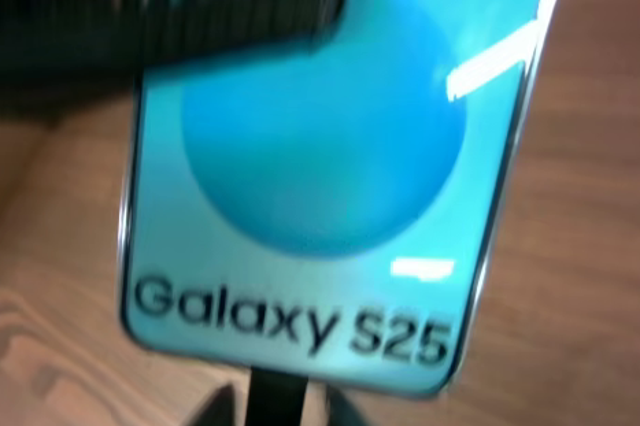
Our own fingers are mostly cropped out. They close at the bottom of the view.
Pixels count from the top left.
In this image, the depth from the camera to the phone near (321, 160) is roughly 0.080 m.
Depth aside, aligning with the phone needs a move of 0.007 m right and 0.051 m up.
